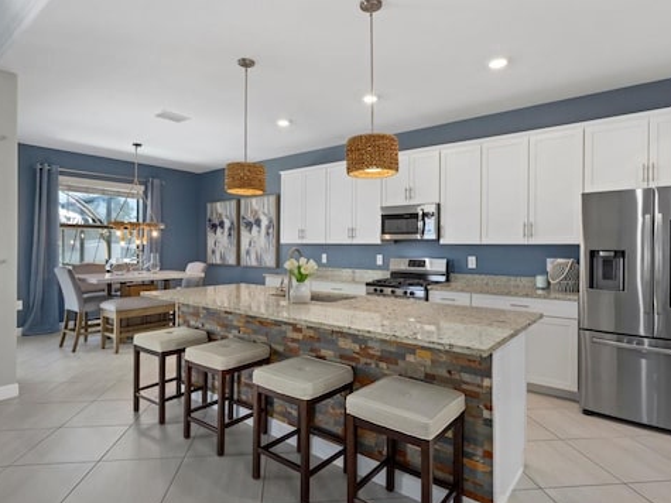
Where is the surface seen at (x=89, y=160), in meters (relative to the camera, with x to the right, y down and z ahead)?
(-3.65, -1.35, 6.16)

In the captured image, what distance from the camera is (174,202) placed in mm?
7182

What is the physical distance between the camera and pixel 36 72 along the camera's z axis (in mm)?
3250

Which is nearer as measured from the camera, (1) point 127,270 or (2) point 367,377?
(2) point 367,377

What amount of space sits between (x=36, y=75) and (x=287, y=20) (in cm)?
226

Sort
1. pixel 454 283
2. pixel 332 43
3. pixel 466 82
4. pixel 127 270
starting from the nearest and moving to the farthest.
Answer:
pixel 332 43, pixel 466 82, pixel 454 283, pixel 127 270

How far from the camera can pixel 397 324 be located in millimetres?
1956

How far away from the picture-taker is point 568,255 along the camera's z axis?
3.81 m

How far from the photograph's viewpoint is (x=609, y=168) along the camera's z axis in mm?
3355

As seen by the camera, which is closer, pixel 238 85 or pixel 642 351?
pixel 642 351

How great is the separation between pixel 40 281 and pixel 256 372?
4843 mm

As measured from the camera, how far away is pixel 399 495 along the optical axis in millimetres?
2101

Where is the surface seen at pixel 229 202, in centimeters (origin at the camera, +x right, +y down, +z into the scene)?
(-175, -80, 686)

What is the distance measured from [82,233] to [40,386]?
3.26 m

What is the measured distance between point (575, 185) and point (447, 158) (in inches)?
47.2

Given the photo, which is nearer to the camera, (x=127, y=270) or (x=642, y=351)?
(x=642, y=351)

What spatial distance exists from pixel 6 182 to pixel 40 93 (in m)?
0.95

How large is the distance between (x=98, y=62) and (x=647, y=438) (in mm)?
4646

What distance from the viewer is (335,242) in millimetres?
5197

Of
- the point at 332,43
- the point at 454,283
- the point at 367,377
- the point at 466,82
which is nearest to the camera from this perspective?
the point at 367,377

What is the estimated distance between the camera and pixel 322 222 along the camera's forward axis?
5291 mm

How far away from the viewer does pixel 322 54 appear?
2.90m

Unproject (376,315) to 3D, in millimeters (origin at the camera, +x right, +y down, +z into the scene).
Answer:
(215, 339, 2193)
